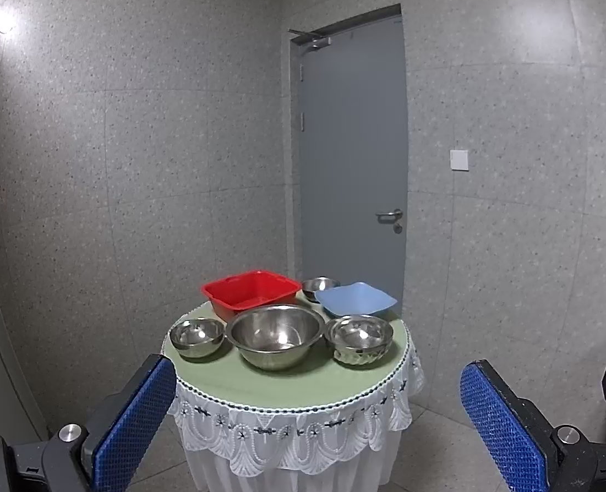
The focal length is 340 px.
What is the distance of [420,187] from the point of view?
1560mm

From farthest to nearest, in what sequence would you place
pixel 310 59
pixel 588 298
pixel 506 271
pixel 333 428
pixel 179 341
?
pixel 310 59
pixel 506 271
pixel 588 298
pixel 179 341
pixel 333 428

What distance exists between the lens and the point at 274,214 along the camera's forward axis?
2.307 metres

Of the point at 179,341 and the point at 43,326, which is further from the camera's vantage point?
the point at 43,326

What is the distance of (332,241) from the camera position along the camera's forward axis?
2.162 m

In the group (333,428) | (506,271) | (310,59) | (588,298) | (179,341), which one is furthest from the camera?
(310,59)

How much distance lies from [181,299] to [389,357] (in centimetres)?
153.9

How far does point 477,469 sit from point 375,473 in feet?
3.199

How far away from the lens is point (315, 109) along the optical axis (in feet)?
6.735

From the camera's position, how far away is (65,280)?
1.439 metres

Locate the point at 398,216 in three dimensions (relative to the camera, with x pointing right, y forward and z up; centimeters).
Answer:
(50.0, 173.6, 15.6)

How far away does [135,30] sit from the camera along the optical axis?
1420 millimetres

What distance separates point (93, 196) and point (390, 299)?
4.912 feet

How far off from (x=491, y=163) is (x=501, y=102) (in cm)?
27.2

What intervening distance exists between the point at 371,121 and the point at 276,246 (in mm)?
1072

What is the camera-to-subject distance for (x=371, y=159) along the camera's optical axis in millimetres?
1801

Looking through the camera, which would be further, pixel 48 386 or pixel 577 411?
pixel 48 386

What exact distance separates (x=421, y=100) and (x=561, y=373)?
1.416 metres

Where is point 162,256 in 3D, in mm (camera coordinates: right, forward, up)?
(-792, 1812, -52)

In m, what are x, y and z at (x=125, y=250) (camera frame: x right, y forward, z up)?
(-0.954, 1.661, -0.014)

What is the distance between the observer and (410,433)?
1530 mm

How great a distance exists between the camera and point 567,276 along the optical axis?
42.07 inches

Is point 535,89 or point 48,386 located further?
point 48,386
